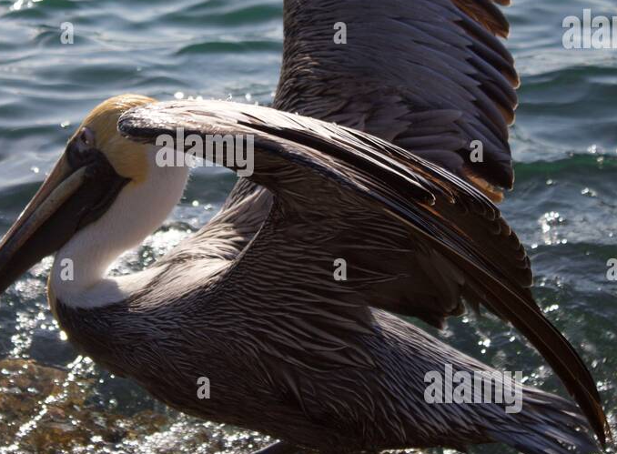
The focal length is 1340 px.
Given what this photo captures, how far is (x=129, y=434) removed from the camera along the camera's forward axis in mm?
5194

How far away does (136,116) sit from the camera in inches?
141

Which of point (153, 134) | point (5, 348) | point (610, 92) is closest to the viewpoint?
point (153, 134)

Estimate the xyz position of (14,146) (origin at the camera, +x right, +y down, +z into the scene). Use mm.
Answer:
(-1605, -441, 7197)

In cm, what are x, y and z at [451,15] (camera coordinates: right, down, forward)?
(54, -80, 507)

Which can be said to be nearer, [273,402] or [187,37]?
[273,402]

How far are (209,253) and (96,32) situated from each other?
397 centimetres

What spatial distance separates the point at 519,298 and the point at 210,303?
1339 mm

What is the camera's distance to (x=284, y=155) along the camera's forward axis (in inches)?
131

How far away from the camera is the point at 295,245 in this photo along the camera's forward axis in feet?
13.8

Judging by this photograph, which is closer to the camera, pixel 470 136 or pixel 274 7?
pixel 470 136

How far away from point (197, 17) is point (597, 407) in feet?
17.7

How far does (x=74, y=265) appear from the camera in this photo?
15.9 feet

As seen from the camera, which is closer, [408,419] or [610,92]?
[408,419]

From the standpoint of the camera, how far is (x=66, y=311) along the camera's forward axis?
4784 millimetres

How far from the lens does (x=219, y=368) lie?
4.53 m

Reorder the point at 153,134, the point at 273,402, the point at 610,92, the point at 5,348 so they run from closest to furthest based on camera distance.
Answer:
the point at 153,134
the point at 273,402
the point at 5,348
the point at 610,92

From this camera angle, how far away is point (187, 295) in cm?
461

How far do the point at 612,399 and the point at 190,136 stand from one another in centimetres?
277

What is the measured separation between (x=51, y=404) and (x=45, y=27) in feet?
12.5

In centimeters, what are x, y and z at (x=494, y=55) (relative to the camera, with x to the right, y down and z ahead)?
(70, -64, 507)

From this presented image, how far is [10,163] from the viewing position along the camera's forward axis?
277 inches

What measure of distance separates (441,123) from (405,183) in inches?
60.2
